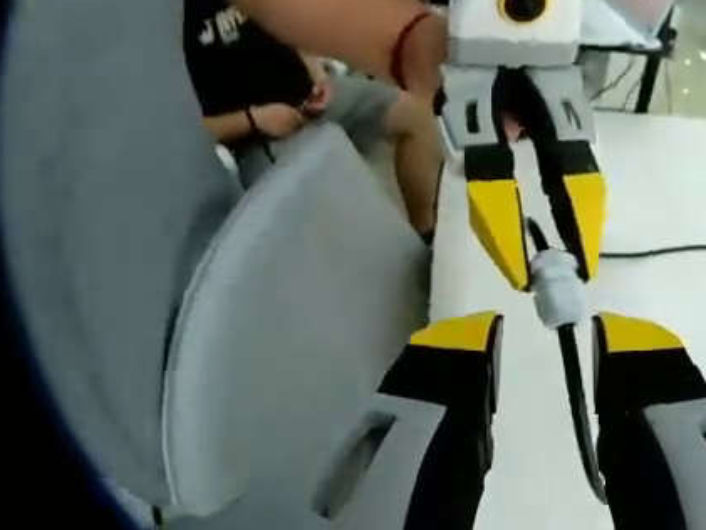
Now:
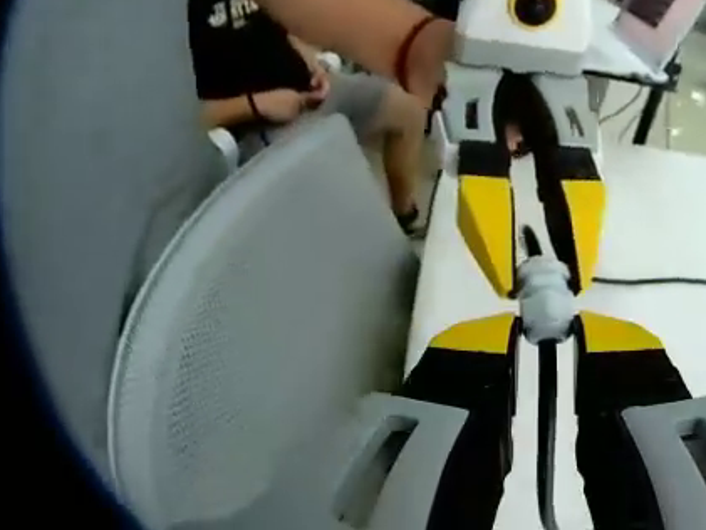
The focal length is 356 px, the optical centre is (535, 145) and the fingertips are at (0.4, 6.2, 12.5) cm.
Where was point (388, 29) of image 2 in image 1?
[379, 34]
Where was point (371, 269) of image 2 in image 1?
[386, 271]
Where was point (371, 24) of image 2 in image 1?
[362, 30]
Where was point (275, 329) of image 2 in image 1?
[300, 338]
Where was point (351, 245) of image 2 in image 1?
[362, 252]
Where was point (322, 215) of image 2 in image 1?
[332, 228]
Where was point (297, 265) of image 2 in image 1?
[314, 278]
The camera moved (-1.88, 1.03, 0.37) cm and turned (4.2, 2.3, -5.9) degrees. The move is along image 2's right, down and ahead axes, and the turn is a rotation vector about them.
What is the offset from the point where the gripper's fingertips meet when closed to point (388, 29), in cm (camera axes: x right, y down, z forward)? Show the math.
Same point in image 1: (379, 34)
Lens distortion: too large to triangulate
Depth ~ 27.2 cm
Right of the camera ~ -12.5 cm
Down from the camera ~ -9.9 cm
From the fingertips = (right, down, depth) - fingertips = (-12.5, -9.9, 27.2) - (0.4, 6.2, 12.5) = (-12.9, -16.1, 14.7) cm
Between the fingers? no
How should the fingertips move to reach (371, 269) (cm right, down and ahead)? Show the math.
Same point in image 1: (386, 271)
Lens distortion: noticeable, but triangulation still works here
Without the rotation = (386, 271) rotated by (-4.2, -2.3, 5.9) degrees = (350, 286)
Shift in x = 350 - 371 = -21 px
Pixels from centre = 350 - 535 = -185 px
Depth = (focal length * move right - pixels from centre * move ahead) / shift = (356 * (-1.88) - (-185) * 0.37) / (-21) = (-669.28 - (-68.45)) / (-21) = -600.83 / (-21) = 28.6 cm
Right of the camera ~ -14.9 cm
Down from the camera ~ 11.3 cm
From the fingertips = (right, down, depth) - fingertips = (-14.9, 11.3, 28.6) - (0.4, 6.2, 12.5) = (-15.3, 5.1, 16.1) cm
Between the fingers? no
